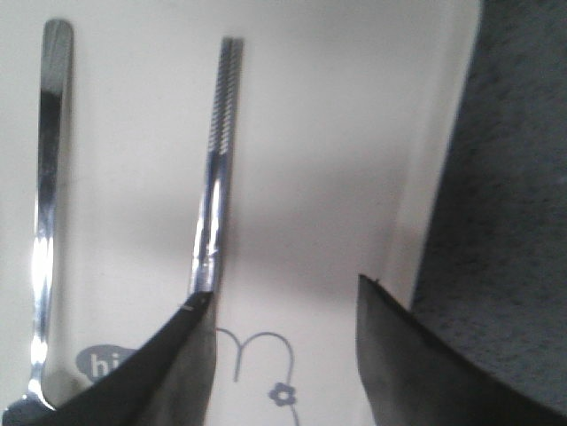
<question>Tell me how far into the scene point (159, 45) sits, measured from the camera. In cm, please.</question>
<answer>I'd estimate 15.9cm.</answer>
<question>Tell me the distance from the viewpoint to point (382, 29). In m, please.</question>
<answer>Close to 0.161m.</answer>
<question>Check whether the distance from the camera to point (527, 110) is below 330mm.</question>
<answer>Yep</answer>
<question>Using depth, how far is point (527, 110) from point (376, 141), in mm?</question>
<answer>Roughly 61mm.</answer>
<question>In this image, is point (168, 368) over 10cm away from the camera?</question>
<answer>Nope</answer>
